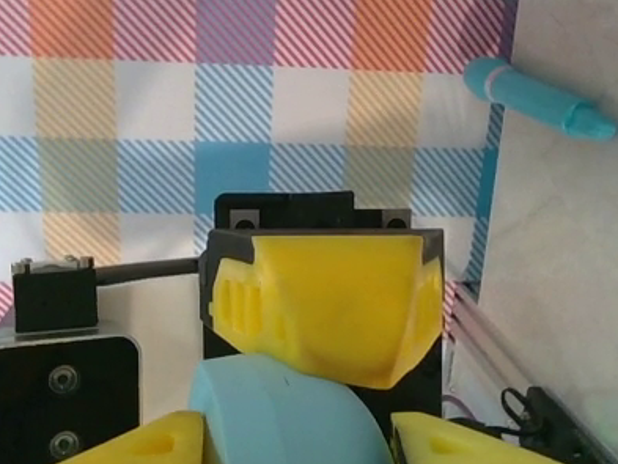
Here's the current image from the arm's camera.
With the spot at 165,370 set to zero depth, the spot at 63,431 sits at -0.027 meters.
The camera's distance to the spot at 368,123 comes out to 0.725 meters.
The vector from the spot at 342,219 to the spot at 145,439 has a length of 0.111 meters.
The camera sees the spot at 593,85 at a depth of 0.518 meters.
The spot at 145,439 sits 0.080 meters from the camera.
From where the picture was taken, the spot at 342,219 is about 0.183 meters away.
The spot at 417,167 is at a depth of 0.751 meters.
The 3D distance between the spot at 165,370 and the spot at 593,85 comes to 0.463 meters.
